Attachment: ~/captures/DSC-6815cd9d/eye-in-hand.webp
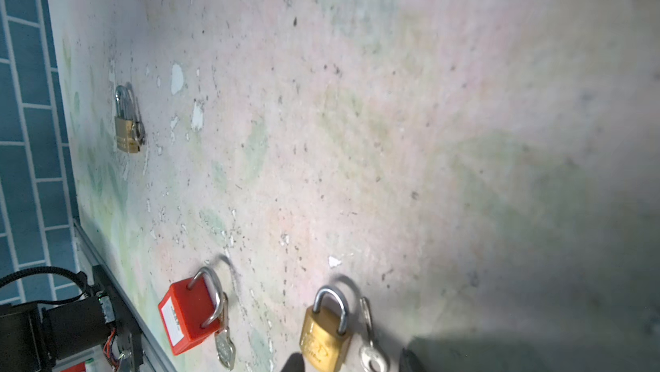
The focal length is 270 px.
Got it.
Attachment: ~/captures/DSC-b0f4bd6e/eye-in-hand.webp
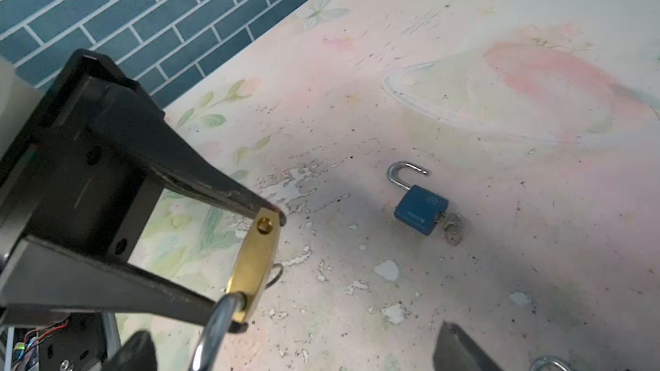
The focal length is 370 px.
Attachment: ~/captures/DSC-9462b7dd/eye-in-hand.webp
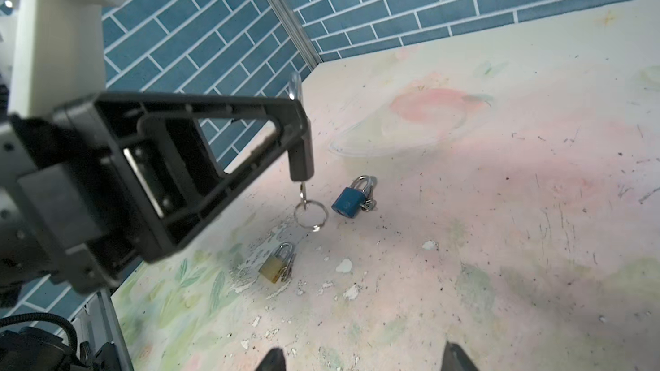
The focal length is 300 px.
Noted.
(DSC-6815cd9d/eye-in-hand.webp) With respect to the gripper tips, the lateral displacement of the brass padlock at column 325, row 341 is 0.8 centimetres left.
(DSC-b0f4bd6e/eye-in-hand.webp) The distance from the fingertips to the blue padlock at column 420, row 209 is 27.8 centimetres.
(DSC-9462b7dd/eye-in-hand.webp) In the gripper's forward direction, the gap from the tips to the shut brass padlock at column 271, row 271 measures 24.5 centimetres.
